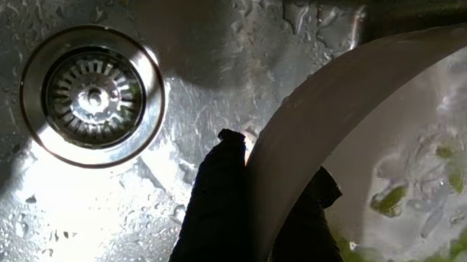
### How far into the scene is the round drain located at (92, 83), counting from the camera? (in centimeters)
38.9 centimeters.

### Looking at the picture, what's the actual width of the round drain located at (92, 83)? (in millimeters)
122 millimeters.

